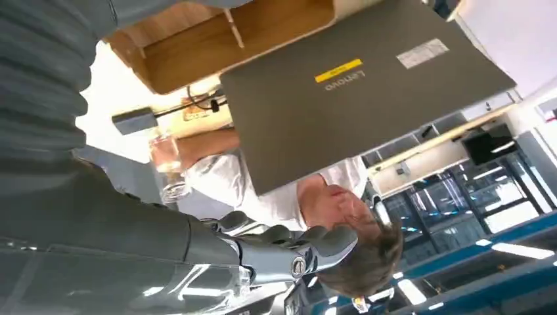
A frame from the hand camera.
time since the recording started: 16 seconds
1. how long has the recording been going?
it's been going for 16 seconds.
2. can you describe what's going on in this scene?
the view is tilted nearly upside down, with a dark robot hand and arm in the foreground. a person is partly hidden behind an open laptop, near a wooden container. behind them is a big indoor space with large windows and bright ceiling lights.
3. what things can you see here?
laptop, person, robot hand, wooden tray, cable, windows
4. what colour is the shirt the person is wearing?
the person's shirt is white.
5. Does point (390, 188) appear deeper in the image than the grey laptop lid @ (368, 92)? Write 1 for yes and 0 for no.
1
